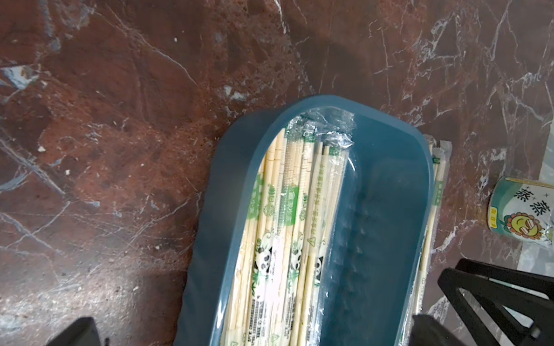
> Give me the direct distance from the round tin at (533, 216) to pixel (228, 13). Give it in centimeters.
46.2 cm
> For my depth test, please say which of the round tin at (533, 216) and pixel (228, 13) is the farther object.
the round tin at (533, 216)
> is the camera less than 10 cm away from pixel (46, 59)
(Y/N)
N
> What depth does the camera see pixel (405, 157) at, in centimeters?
23.6 cm
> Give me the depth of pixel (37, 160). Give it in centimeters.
14.3 cm
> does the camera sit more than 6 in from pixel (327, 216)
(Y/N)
Y
